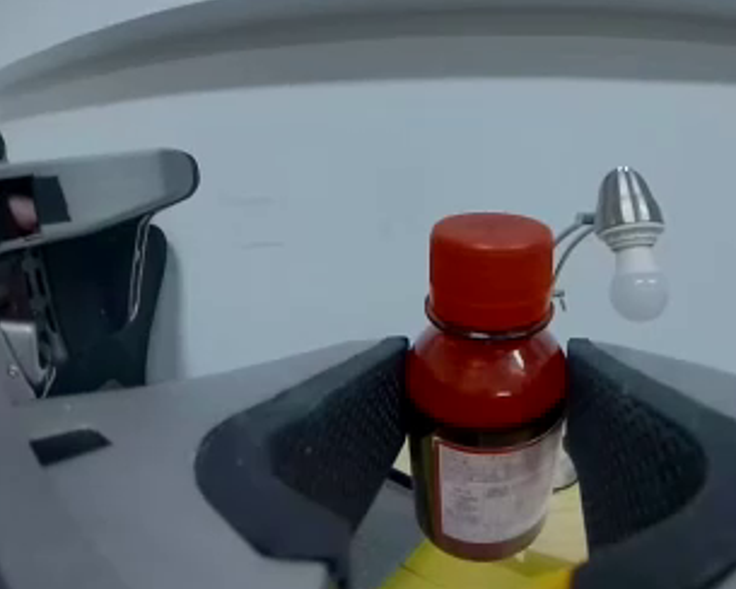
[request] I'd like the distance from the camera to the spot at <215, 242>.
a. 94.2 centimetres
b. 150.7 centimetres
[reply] a
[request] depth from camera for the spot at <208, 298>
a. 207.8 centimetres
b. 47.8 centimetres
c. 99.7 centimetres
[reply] c
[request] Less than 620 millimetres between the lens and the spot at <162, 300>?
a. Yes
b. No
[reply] b
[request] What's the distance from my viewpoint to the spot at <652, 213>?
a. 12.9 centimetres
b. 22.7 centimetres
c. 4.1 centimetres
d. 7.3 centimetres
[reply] b
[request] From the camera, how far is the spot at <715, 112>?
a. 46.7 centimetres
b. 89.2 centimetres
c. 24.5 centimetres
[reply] a
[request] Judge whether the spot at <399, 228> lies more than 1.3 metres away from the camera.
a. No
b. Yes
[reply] a
